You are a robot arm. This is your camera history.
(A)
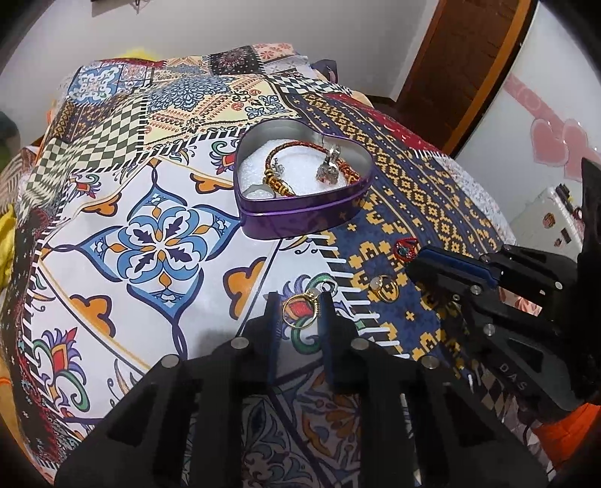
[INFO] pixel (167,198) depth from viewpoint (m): 0.154
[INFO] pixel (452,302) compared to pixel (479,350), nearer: pixel (479,350)
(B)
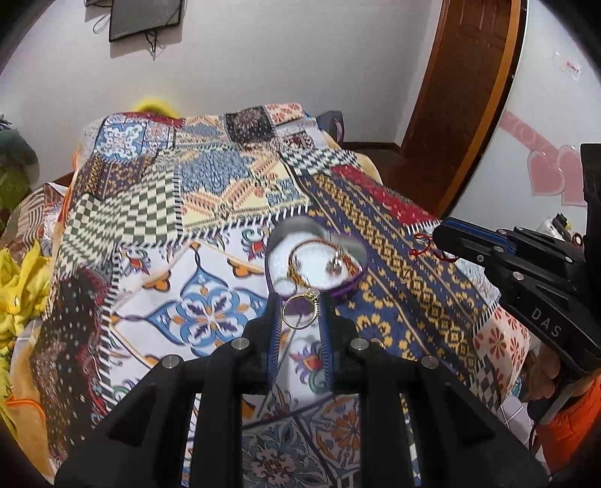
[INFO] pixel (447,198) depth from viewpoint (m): 1.067
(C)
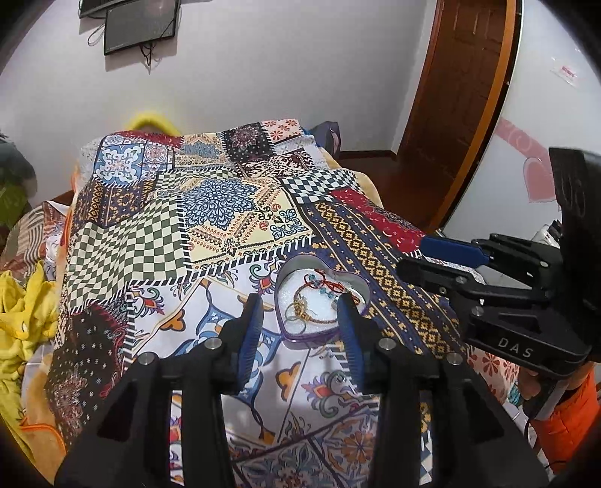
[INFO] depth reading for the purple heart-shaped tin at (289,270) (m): 0.256
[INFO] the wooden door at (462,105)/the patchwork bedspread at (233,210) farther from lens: wooden door
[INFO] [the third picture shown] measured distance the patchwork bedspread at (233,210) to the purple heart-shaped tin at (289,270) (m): 0.134
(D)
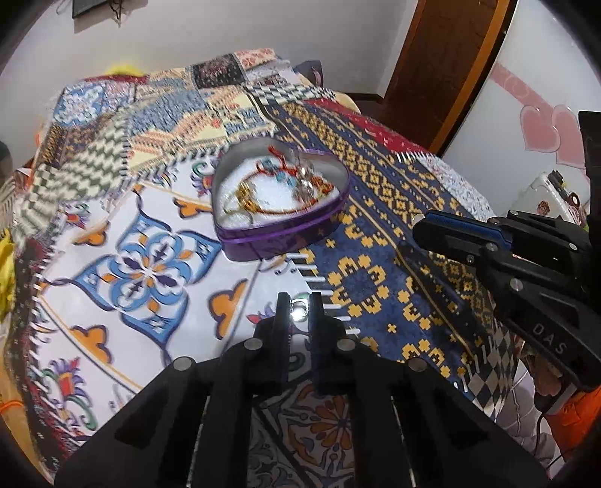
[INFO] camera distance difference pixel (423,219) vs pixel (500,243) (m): 0.033
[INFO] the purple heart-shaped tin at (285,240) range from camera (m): 0.145
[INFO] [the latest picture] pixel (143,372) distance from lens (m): 0.081
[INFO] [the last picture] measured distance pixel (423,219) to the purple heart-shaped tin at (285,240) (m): 0.085
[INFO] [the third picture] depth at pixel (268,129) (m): 0.683
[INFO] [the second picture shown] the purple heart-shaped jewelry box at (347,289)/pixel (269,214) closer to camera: purple heart-shaped jewelry box at (347,289)
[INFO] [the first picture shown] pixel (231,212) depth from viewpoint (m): 0.157
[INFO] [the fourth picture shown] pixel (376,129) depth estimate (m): 0.265
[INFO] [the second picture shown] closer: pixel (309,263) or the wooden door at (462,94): pixel (309,263)
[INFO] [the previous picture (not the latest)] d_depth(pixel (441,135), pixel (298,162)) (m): 0.840
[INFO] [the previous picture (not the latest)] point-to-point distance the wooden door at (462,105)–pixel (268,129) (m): 1.584
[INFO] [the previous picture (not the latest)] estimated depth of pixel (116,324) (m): 0.178
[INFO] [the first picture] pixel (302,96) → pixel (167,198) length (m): 0.227
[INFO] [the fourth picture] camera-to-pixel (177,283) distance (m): 0.132
